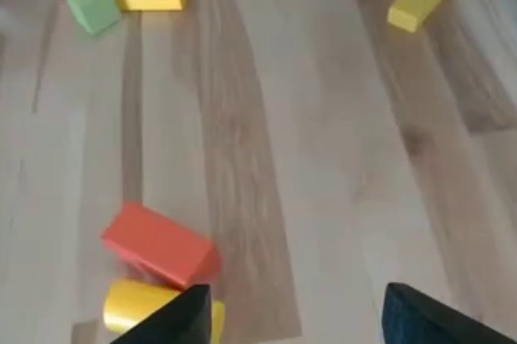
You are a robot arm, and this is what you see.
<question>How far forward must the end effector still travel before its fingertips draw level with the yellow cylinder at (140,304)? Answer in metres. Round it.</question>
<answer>0.13</answer>
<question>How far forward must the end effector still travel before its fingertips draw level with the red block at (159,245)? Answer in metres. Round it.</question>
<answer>0.15</answer>
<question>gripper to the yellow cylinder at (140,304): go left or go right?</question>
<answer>left</answer>
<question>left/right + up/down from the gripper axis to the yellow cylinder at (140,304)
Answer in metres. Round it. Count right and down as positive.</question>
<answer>-0.07, 0.07</answer>
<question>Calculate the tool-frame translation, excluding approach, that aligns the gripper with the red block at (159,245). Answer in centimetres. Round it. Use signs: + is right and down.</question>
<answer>-7, 5</answer>
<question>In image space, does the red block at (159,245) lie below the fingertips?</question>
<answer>no</answer>
